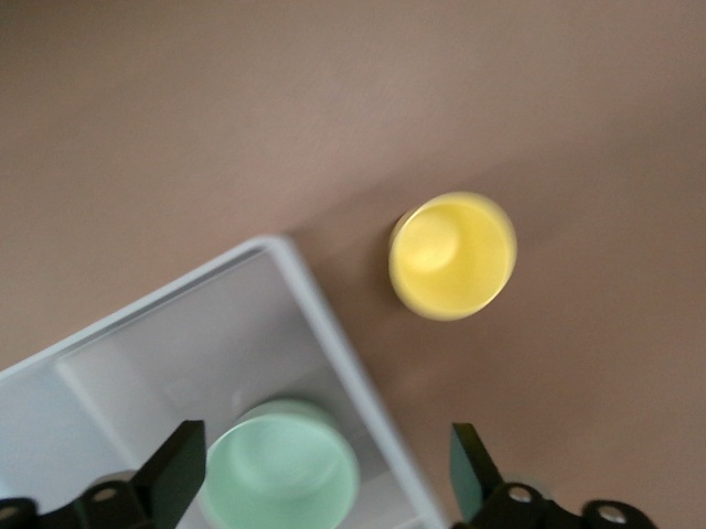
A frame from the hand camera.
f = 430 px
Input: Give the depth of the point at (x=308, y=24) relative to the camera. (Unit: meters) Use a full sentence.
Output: The camera is separated from the point at (x=308, y=24) by 0.309 meters.
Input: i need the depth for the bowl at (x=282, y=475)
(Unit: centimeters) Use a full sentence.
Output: The bowl at (x=282, y=475) has a depth from the camera of 38.2 centimeters.
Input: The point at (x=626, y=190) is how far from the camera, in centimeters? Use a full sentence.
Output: Measured from the camera, the point at (x=626, y=190) is 34.9 centimeters away.
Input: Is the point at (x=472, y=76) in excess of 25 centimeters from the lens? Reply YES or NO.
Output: YES
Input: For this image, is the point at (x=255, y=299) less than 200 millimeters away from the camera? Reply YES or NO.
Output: NO
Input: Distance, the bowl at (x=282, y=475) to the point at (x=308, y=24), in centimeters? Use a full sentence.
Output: The bowl at (x=282, y=475) and the point at (x=308, y=24) are 37.2 centimeters apart.
